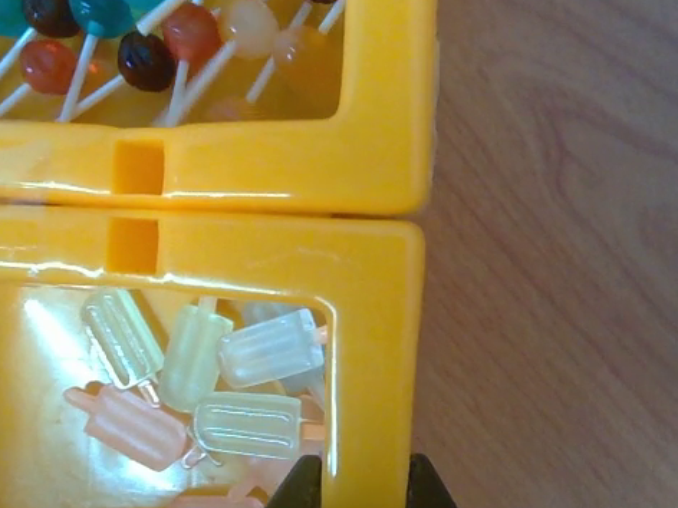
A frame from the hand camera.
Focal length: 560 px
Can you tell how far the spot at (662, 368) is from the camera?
122 millimeters.
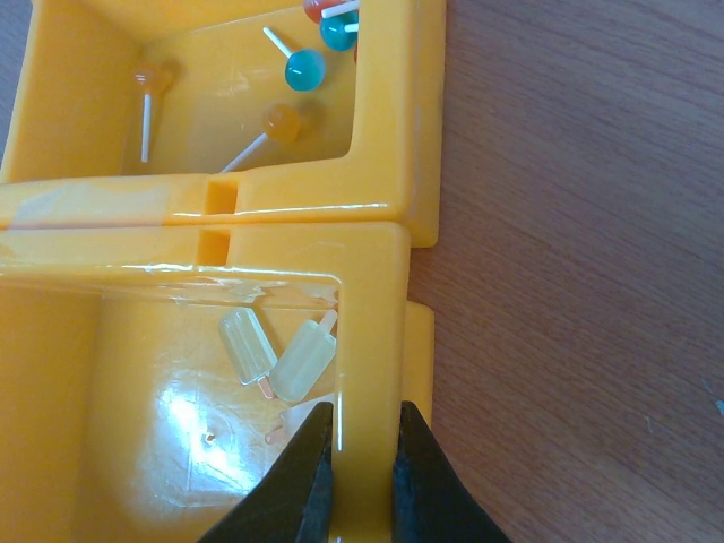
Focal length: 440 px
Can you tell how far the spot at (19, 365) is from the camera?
164 millimeters.
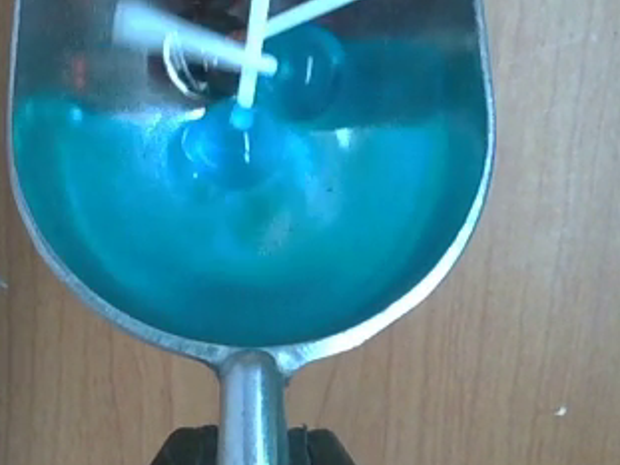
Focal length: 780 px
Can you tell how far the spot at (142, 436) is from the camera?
240 millimeters.
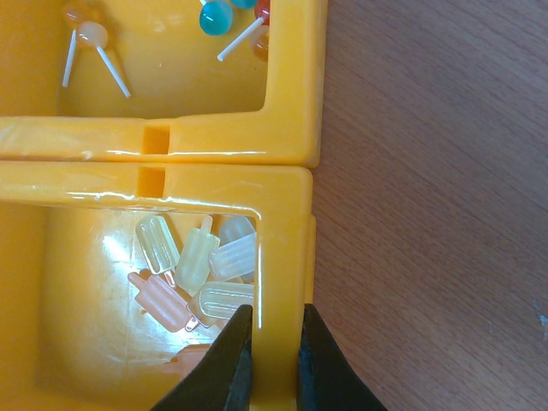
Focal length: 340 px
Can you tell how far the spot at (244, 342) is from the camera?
74 millimeters.
